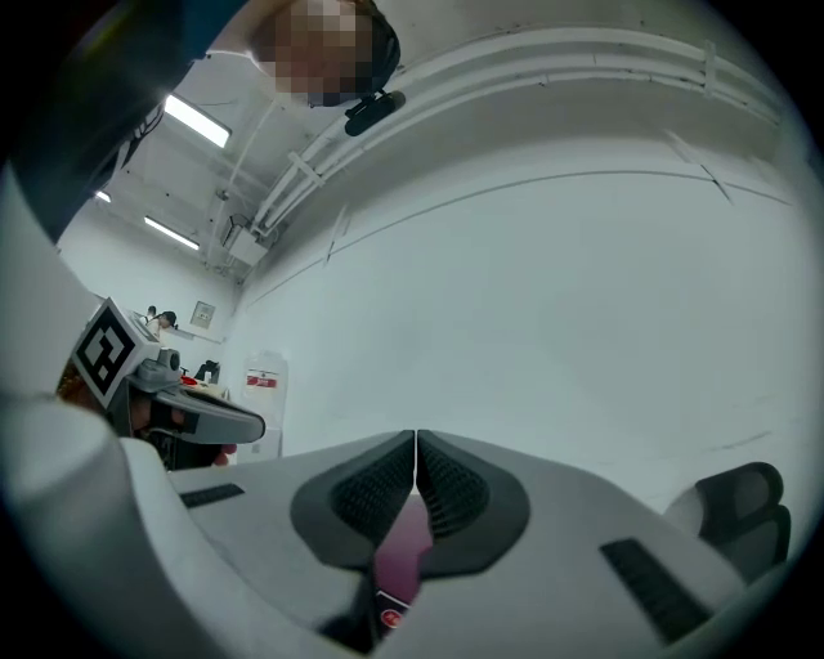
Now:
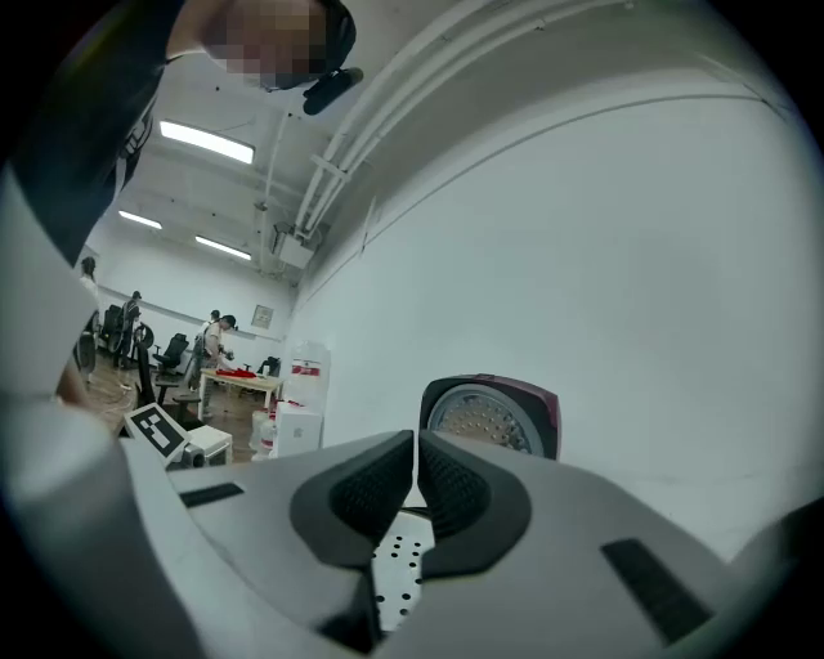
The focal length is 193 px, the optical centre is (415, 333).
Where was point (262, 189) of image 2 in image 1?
[226, 176]
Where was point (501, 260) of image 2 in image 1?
[472, 296]
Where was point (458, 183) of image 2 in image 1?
[436, 215]
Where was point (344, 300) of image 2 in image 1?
[304, 309]
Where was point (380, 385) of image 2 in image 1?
[351, 400]
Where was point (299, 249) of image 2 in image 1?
[253, 245]
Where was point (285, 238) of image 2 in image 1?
[239, 232]
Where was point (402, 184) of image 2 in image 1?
[375, 199]
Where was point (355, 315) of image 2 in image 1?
[319, 327]
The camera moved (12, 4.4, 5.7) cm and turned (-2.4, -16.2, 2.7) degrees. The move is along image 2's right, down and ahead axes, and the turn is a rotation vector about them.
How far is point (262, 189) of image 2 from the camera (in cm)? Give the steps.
In image 1: (226, 176)
Lens distortion: too large to triangulate
Depth by eye ≈ 215.2 cm
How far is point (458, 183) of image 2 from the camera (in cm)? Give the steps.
In image 1: (436, 215)
Lens distortion: too large to triangulate
Depth by eye ≈ 76.1 cm
